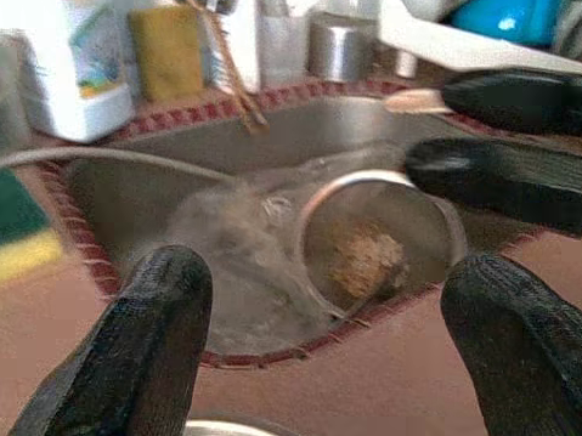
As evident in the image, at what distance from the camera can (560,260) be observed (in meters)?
0.310

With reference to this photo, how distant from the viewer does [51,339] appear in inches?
9.85

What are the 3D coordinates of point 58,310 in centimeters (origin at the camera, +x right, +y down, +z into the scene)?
(-12.8, 5.1, 26.8)

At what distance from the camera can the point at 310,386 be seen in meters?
0.226

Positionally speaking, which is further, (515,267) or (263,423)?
(263,423)

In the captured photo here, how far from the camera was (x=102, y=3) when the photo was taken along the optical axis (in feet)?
1.351

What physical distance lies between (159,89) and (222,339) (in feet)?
0.894

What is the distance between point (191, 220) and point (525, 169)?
34.7cm

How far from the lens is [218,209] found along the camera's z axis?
488mm

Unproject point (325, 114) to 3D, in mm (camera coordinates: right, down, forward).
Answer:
(41, -124, 594)

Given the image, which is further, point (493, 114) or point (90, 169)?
point (90, 169)

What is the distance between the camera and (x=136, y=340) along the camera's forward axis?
0.068 meters

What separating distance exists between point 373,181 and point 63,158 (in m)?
0.299

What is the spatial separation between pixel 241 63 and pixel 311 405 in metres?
0.406

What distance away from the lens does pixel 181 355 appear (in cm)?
8.1

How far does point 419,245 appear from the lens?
516 mm

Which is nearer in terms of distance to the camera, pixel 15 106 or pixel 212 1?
pixel 15 106

